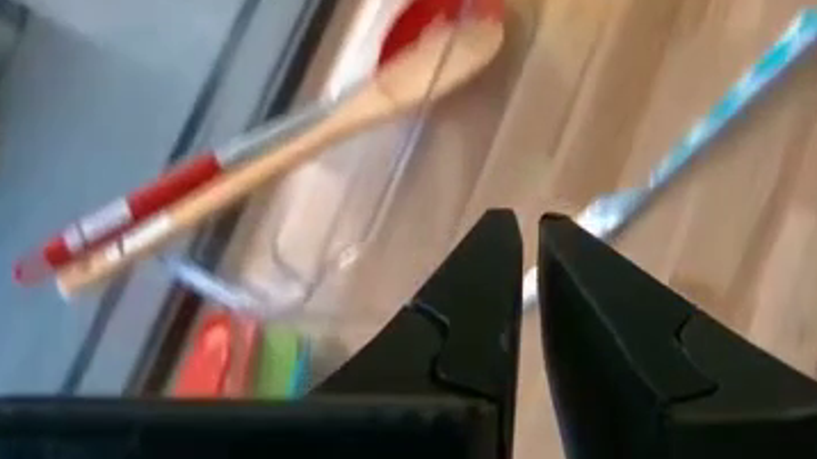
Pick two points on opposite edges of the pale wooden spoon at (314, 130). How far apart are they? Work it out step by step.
Physical size ≈ 29.9 cm
Edges: (58, 273), (503, 25)
Size in the image = √((503 − 58)² + (273 − 25)²) = 509 px
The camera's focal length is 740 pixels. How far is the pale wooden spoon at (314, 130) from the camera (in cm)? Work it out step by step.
Distance = focal length × physical size ÷ size in the image = 740 × 29.9 ÷ 509 = 43.5 cm
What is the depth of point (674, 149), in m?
0.404
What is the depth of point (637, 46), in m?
0.440
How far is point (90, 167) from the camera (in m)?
2.256
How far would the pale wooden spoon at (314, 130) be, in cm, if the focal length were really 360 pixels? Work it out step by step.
Distance = focal length × physical size ÷ size in the image = 360 × 29.9 ÷ 509 = 21.1 cm
